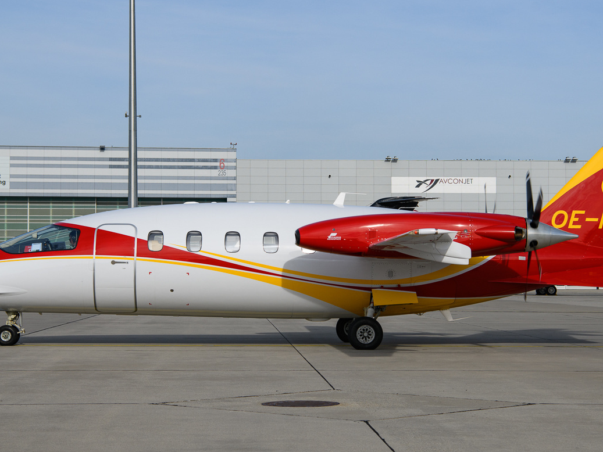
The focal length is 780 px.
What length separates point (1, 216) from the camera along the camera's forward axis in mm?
63451

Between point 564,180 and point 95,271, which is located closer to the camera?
point 95,271

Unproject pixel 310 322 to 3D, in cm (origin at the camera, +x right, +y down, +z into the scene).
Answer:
(35, 353, 2840)

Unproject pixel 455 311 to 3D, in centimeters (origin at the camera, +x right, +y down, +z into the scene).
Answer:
(694, 384, 3452)

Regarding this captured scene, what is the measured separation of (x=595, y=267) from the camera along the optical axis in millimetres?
18595

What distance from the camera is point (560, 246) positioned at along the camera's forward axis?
18752 millimetres

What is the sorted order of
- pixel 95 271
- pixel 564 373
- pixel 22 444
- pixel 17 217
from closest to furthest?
pixel 22 444
pixel 564 373
pixel 95 271
pixel 17 217

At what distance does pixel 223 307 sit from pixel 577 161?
188 feet

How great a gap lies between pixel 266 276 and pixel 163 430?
956 centimetres

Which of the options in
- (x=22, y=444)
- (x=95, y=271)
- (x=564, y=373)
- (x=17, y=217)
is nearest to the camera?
(x=22, y=444)

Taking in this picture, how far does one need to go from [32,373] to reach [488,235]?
376 inches

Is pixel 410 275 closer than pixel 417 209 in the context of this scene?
Yes

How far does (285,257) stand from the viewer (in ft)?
59.9

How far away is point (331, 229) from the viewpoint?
1724cm

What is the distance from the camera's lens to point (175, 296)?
18206 millimetres

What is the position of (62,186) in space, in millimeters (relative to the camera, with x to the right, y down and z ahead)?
(-18861, -3085, 62873)

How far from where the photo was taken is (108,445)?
797 centimetres

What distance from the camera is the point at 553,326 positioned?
83.2 feet

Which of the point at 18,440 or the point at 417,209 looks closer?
the point at 18,440

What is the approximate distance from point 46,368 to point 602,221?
13171mm

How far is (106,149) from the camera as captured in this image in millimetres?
62586

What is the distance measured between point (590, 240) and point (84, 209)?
167ft

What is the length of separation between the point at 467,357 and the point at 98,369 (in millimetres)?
7422
